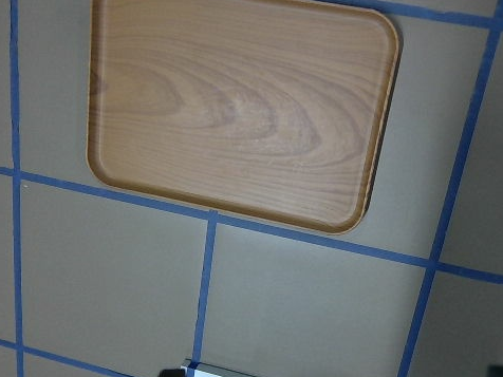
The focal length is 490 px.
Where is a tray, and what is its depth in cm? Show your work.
Location: (237, 101)
Endpoints: (90, 81), (382, 126)
Size in the image = sqrt((382 - 90)^2 + (126 - 81)^2) = 295 px
Actual size ≈ 31.0 cm
Distance from the camera = focal length * actual size / size in the image = 490 * 31.0 / 295 = 51.5 cm
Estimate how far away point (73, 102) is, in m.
0.530
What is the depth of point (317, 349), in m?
0.558
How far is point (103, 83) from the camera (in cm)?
51.6
